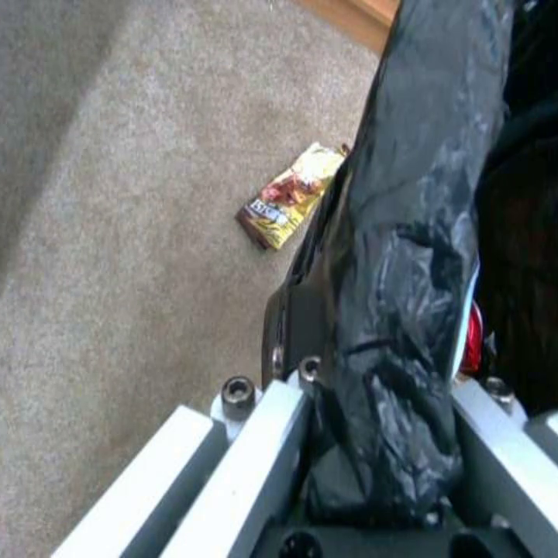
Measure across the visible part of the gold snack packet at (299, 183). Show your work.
Real size ≈ 17.6 cm
Opposite edges: (251, 238), (330, 149)
Size in the image = √((330 - 251)² + (238 - 149)²) = 119 px
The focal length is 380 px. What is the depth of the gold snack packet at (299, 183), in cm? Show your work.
Distance from the camera = focal length × real size / size in the image = 380 × 17.6 / 119 = 56.2 cm
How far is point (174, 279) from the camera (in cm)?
48.3
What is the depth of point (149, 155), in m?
0.52
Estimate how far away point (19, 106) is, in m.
0.47
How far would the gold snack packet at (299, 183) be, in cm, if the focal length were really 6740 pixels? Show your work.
Distance from the camera = focal length × real size / size in the image = 6740 × 17.6 / 119 = 996.8 cm
